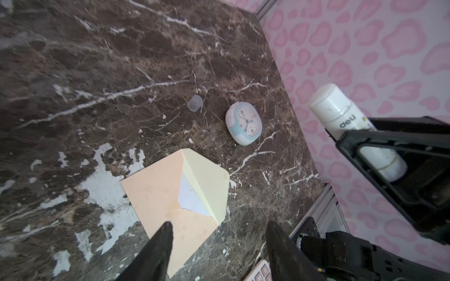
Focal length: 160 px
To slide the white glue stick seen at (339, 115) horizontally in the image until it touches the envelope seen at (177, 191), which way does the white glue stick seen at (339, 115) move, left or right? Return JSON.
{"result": "left"}

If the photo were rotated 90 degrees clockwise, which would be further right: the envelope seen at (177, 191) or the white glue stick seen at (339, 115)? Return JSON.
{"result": "the white glue stick"}

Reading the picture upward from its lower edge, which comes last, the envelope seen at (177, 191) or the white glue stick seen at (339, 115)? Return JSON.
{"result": "the white glue stick"}

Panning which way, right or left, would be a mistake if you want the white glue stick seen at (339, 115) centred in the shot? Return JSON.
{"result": "left"}

